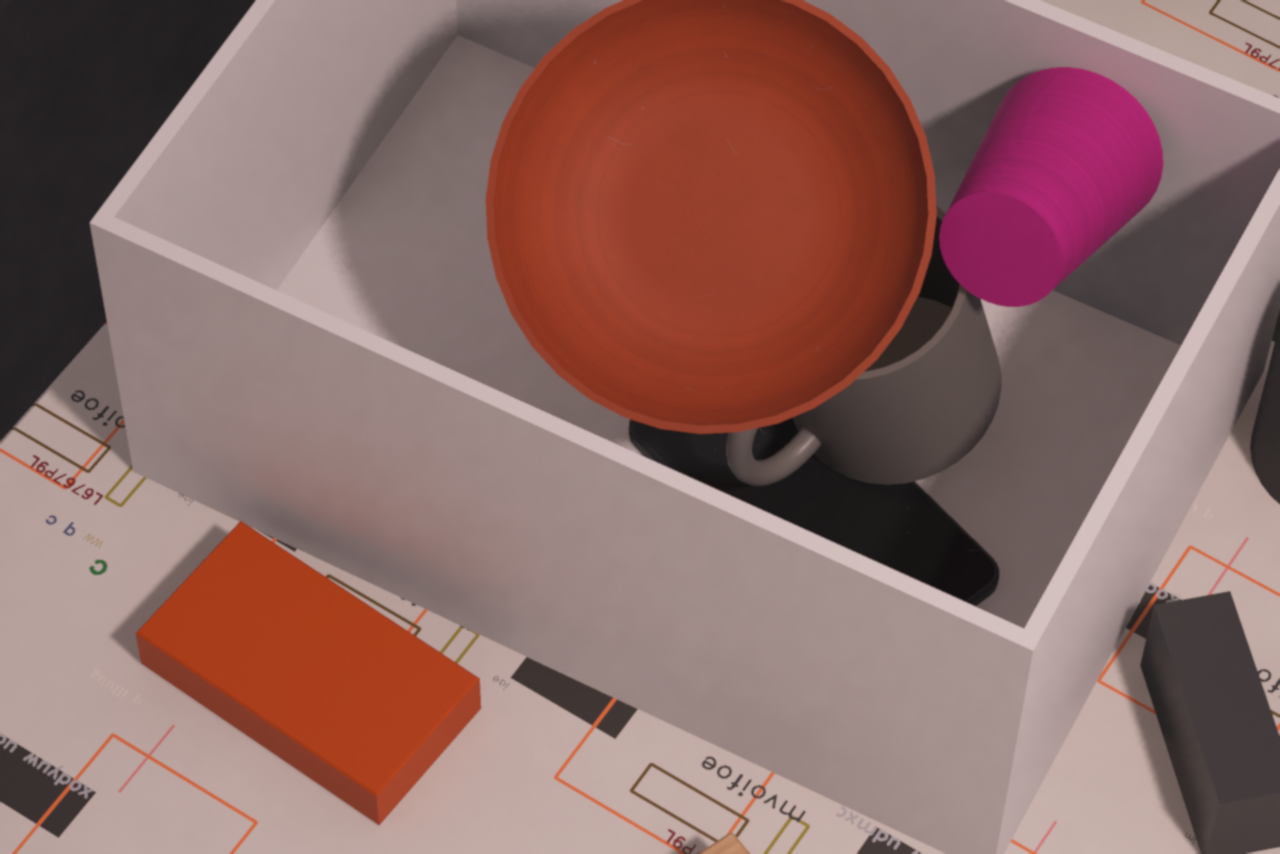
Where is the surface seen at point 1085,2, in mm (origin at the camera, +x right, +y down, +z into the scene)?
(193, -184, 1769)

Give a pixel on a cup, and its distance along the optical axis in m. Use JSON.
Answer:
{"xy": [1049, 185], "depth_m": 1.511}

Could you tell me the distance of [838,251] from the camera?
1.55 metres

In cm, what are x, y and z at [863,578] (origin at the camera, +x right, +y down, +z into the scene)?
(7.8, 5.3, 141.5)

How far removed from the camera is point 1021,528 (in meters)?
1.62

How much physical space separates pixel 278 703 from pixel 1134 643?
0.33 m

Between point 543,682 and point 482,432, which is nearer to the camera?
point 482,432

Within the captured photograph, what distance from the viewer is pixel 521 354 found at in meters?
1.66

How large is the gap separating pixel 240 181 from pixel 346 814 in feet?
0.82

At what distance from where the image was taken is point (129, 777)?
1558mm

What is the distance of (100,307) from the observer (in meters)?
2.22

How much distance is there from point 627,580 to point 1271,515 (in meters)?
0.29

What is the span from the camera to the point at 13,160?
6.732ft

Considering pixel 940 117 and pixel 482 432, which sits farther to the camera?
pixel 940 117

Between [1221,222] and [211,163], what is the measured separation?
393 mm

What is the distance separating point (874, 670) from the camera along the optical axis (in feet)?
4.79

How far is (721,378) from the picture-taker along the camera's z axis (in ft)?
5.06
